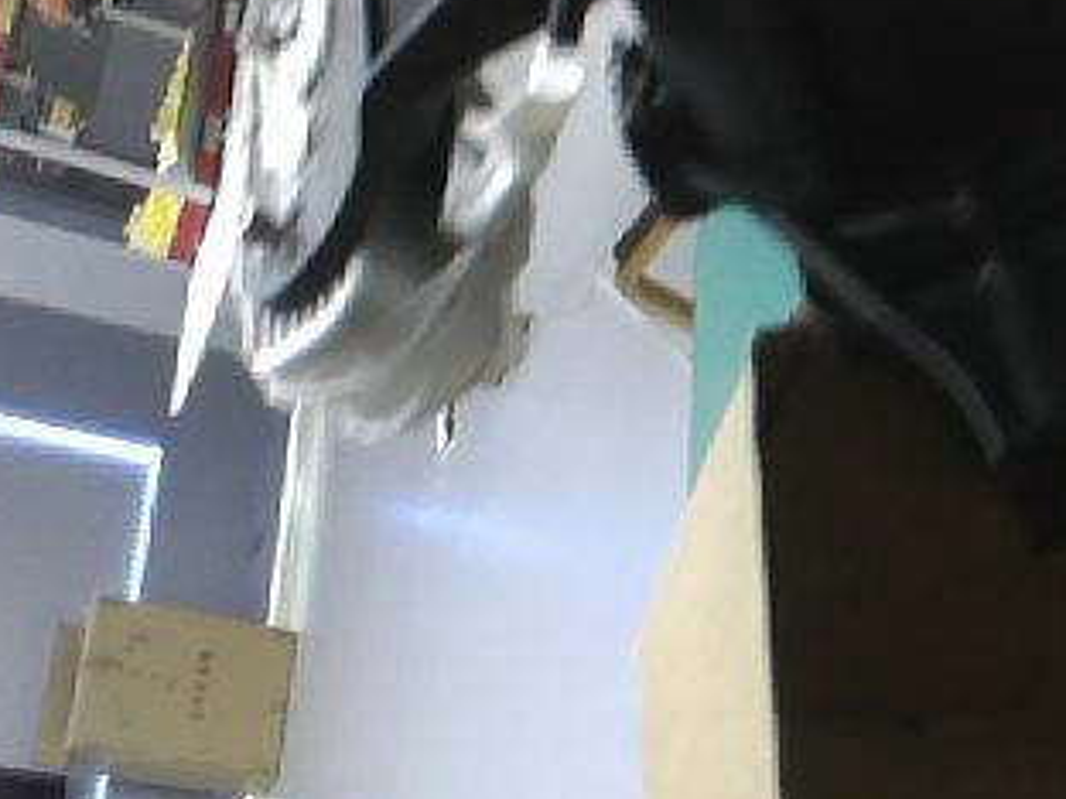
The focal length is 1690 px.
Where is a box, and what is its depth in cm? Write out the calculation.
Pixel: (165, 694)
Opposite edges: (155, 784), (182, 609)
Apparent size = √((182 - 155)² + (784 - 609)²) = 177 px
Actual size ≈ 61.3 cm
Distance = focal length · actual size / apparent size = 1690 · 61.3 / 177 = 585.3 cm
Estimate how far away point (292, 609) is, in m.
5.89
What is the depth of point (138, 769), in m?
5.56
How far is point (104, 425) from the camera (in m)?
5.87
